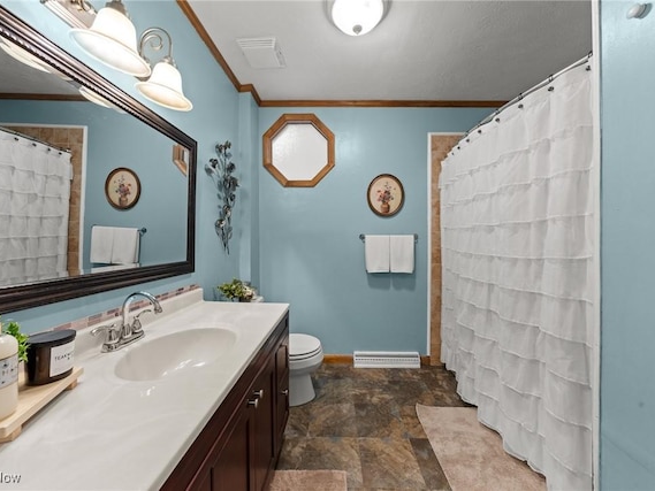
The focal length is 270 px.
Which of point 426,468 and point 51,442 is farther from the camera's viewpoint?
point 426,468

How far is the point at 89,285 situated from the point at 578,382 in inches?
77.2

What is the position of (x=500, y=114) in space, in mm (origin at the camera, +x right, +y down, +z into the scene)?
(1005, -766, 1613)

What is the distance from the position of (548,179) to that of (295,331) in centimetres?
213

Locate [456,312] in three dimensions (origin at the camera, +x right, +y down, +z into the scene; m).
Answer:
(0.99, 0.51, 2.12)

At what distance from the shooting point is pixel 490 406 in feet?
5.52

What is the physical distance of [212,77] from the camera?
72.0 inches

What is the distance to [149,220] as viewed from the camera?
1.26 meters

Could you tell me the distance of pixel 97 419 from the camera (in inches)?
22.5

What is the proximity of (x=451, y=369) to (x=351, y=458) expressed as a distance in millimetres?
1192

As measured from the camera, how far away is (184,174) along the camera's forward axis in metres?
1.52

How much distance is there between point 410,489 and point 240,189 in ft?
7.20

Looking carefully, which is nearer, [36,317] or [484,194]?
[36,317]

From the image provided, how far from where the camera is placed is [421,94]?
238 cm

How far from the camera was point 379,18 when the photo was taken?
4.99ft

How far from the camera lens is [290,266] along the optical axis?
2.55 metres

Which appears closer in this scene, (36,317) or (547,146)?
(36,317)

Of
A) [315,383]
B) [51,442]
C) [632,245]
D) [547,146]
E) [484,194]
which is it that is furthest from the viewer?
[315,383]

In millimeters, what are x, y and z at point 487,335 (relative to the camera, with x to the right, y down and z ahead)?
(1005, 564, 1739)

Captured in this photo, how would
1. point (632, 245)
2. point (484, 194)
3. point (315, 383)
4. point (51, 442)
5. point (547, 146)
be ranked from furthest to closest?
point (315, 383)
point (484, 194)
point (547, 146)
point (632, 245)
point (51, 442)

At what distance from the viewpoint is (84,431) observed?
534mm

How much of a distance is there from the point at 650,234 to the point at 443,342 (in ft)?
6.28

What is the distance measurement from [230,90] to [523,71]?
2218 mm
